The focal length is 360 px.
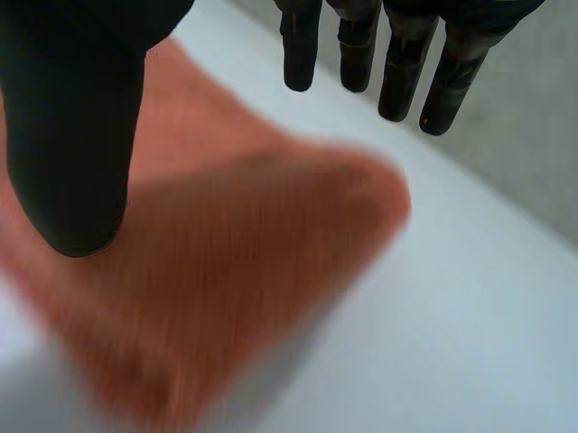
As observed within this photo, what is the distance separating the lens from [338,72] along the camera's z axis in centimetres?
63.3

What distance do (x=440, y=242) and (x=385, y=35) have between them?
35.0 cm

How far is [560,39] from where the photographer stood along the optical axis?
46.5 cm

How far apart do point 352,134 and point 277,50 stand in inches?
8.98

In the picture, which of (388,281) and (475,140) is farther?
(475,140)

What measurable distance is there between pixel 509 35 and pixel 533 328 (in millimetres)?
393

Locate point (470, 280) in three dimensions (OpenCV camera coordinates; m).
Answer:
(0.216, 0.078, 0.415)

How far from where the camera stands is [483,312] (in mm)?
386

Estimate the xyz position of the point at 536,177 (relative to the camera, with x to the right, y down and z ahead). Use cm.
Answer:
(36.8, -5.3, 51.8)

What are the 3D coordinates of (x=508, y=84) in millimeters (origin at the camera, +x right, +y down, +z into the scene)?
(321, -186, 507)

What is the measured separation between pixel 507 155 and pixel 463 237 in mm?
168

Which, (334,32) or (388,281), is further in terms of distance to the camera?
(334,32)

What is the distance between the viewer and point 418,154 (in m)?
0.579

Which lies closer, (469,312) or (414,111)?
(469,312)

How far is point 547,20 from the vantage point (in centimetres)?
46.8

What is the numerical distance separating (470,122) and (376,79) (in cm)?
16.7

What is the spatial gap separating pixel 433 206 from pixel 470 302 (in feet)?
0.486

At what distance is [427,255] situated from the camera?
0.418m

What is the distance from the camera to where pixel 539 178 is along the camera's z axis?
51.7cm

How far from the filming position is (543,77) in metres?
0.484

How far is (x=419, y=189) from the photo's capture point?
0.502m
